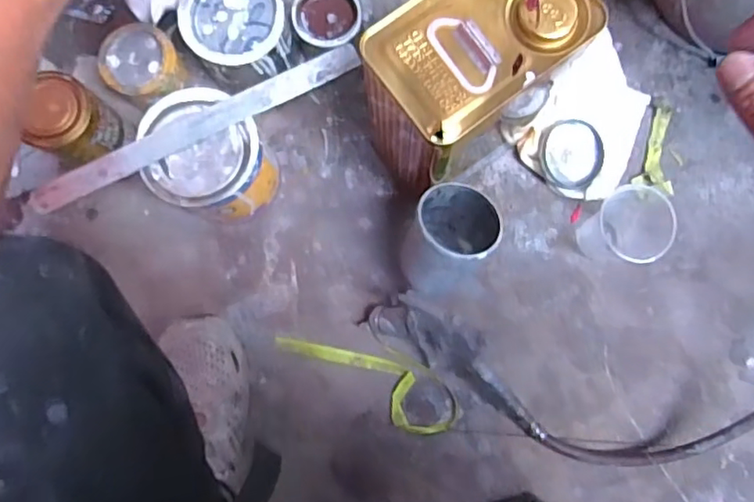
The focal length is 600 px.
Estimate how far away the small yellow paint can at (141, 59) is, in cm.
64.1
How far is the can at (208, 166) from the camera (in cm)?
59.6
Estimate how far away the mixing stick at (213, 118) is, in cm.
53.2
